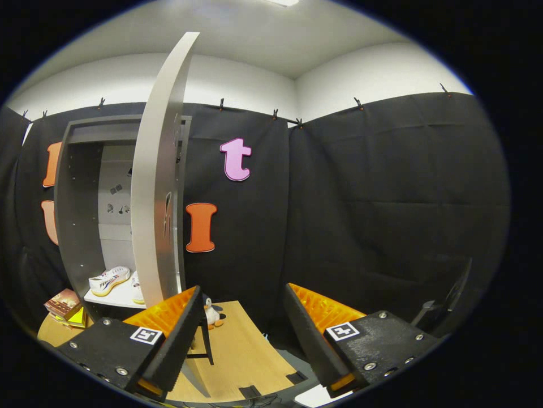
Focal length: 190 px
1. What's the range from the camera to the small toy penguin located at (212, 313)? A rough figure will do. Say it as you would aloud.
seventy-two centimetres
2. How much is the distance from the small toy penguin located at (212, 313) to the shoes located at (109, 280)? A rough figure will do. Say it as you would aloud.
fifty-three centimetres
3. How far is the shoes located at (109, 280) from where the picture was taken? A rough figure will do. Say it as you would aloud.
thirty-eight centimetres
4. I'd like the distance from the camera to the spot at pixel (302, 113). A rough figure will do. Say it as you would aloud.
one hundred sixty-nine centimetres
5. Which is farther away in this picture, the spot at pixel (274, 134) or the spot at pixel (215, 233)?
the spot at pixel (274, 134)
